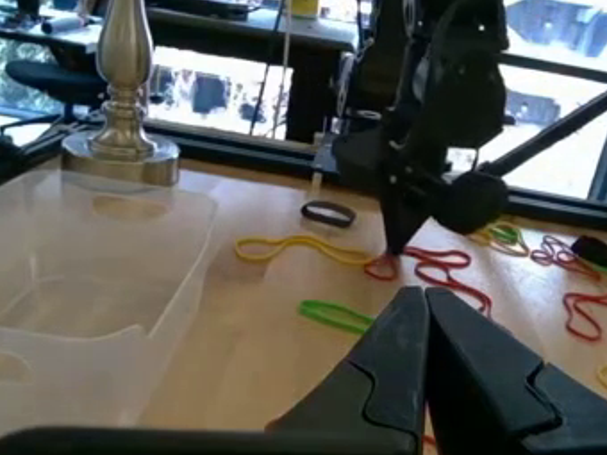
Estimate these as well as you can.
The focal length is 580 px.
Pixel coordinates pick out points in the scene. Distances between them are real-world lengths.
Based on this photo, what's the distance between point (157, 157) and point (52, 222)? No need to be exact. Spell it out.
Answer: one hundred forty-seven millimetres
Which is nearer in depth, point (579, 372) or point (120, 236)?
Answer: point (579, 372)
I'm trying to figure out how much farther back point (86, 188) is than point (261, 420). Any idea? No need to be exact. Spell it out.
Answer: two hundred sixty-seven millimetres
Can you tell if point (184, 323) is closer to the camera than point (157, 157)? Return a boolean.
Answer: true
